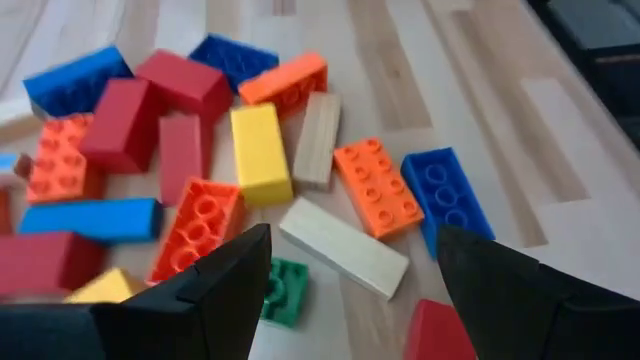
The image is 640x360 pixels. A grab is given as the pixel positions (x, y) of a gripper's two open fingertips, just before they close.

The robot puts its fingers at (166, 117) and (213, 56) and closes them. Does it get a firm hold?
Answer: Yes

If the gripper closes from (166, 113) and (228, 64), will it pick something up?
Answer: Yes

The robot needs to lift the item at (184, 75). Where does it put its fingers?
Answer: [[97, 99], [159, 112]]

